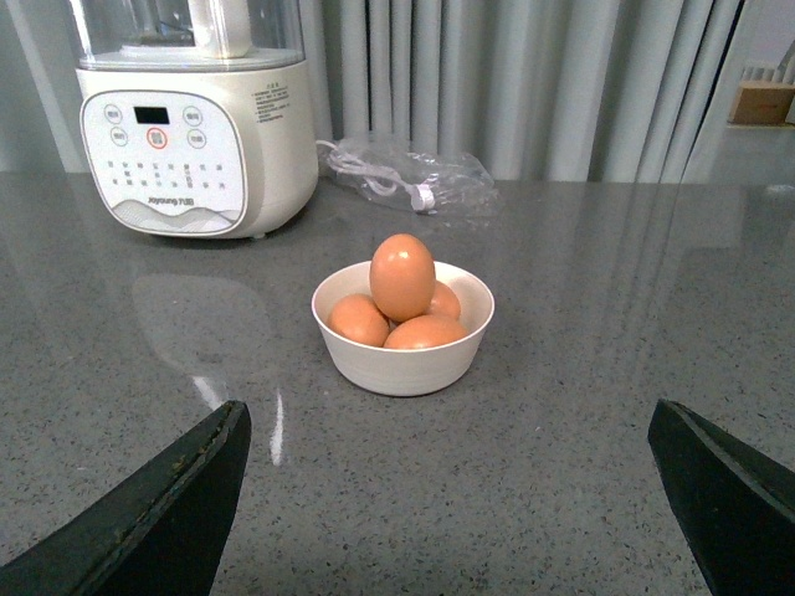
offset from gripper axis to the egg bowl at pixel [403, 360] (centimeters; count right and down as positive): (-0.6, 9.6)
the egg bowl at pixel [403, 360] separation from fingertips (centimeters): 17.7
